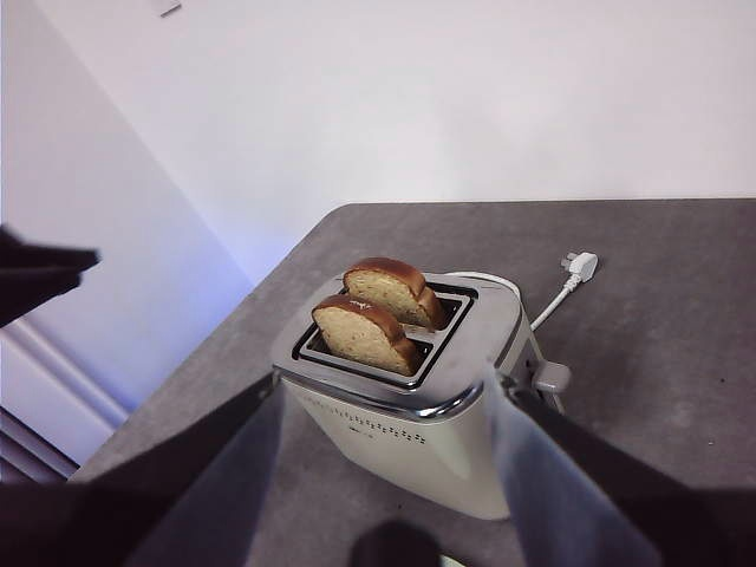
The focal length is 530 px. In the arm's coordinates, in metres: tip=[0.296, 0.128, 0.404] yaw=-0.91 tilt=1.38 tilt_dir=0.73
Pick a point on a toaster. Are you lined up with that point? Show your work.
Toaster: at (416, 430)
Going straight down, the gripper lands: below the picture
Gap right in the picture: about -0.059 m
Gap up in the picture: about 0.190 m
Picture right, in the arm's axes = (cos(yaw), sin(yaw)) = (cos(-0.91), sin(-0.91)) = (0.614, -0.790)
Picture up, in the arm's axes = (-sin(yaw), cos(yaw)) = (0.790, 0.614)
Move = gap right * picture right + gap up * picture up = -0.059 * (0.614, -0.790) + 0.190 * (0.790, 0.614) = (0.114, 0.163) m
New position = tip + move = (0.296, 0.128) + (0.114, 0.163) = (0.410, 0.291) m
Distance to move = sqrt(0.114^2 + 0.163^2) = 0.199 m
Lined up (within 0.02 m)? 0.199 >= 0.02, so no
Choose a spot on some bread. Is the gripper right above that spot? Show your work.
Bread: at (360, 331)
Going straight down, the gripper lands: below the picture
Gap right in the picture: about -0.088 m
Gap up in the picture: about 0.263 m
Picture right, in the arm's axes = (cos(yaw), sin(yaw)) = (cos(-0.91), sin(-0.91)) = (0.614, -0.790)
Picture up, in the arm's axes = (-sin(yaw), cos(yaw)) = (0.790, 0.614)
Move = gap right * picture right + gap up * picture up = -0.088 * (0.614, -0.790) + 0.263 * (0.790, 0.614) = (0.154, 0.231) m
New position = tip + move = (0.296, 0.128) + (0.154, 0.231) = (0.450, 0.359) m
Distance to move = sqrt(0.154^2 + 0.231^2) = 0.278 m
Lined up (within 0.02 m)? 0.278 >= 0.02, so no
